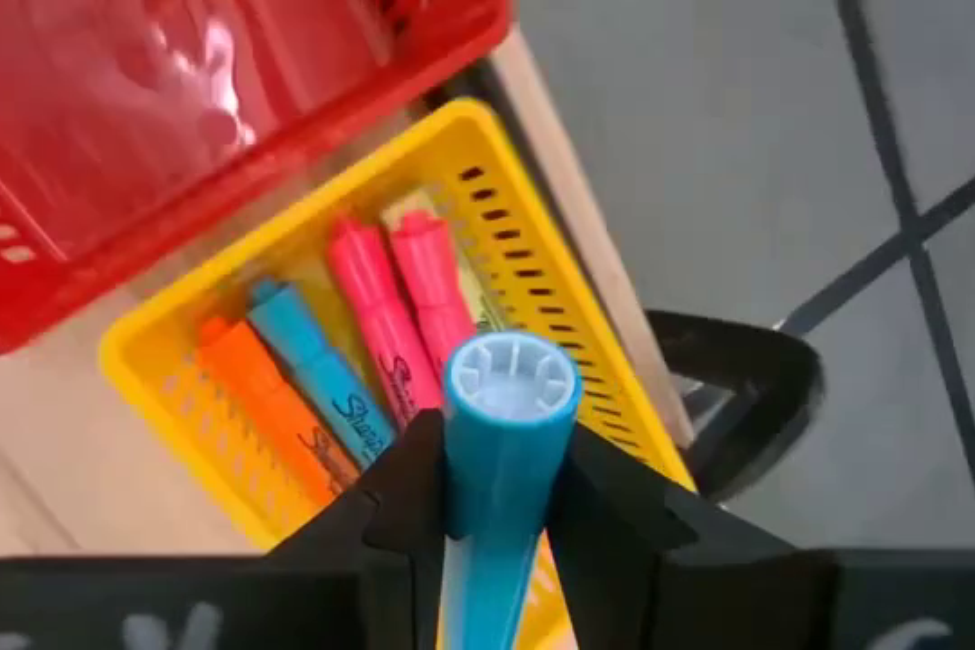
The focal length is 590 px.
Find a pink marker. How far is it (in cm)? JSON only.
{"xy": [358, 262], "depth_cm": 18.0}
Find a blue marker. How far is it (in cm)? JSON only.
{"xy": [286, 325], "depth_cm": 17.8}
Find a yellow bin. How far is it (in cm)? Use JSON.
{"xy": [452, 156], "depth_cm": 16.4}
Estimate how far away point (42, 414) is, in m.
0.178
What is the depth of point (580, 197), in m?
0.225
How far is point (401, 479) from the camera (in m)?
0.076
